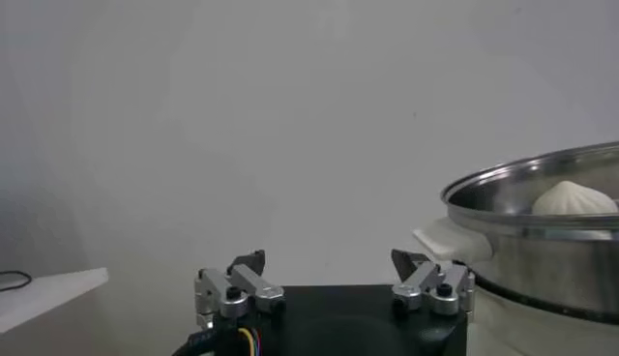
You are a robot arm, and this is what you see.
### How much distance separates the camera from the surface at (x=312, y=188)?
635 millimeters

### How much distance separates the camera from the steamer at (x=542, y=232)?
217 millimeters

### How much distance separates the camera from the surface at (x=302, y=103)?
613 millimeters

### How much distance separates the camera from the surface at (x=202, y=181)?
639 millimeters

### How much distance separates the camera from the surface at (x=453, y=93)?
601 millimeters

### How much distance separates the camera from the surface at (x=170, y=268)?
666 millimeters

